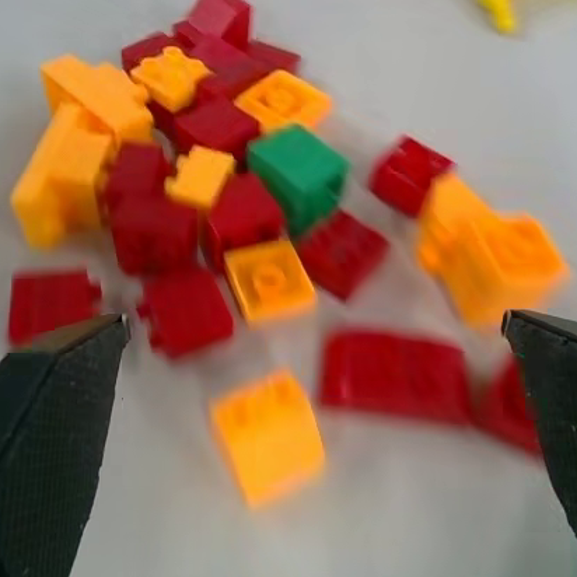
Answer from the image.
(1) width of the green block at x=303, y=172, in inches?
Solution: Close to 1.3 inches.
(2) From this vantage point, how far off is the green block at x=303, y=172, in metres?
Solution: About 0.228 metres.
